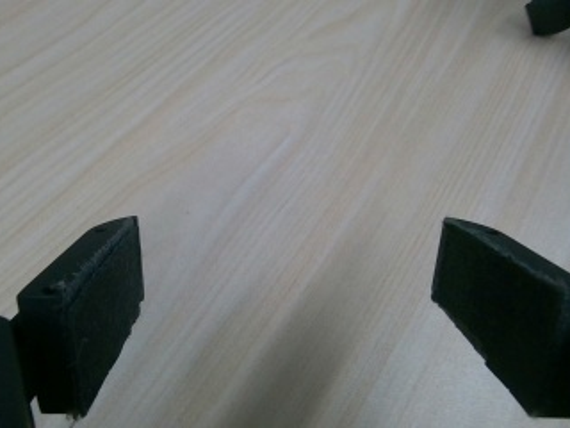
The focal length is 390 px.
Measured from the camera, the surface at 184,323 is 13.5 cm away.
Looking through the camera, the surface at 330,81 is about 19.9 cm away.
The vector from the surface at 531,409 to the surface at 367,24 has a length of 20.8 cm.
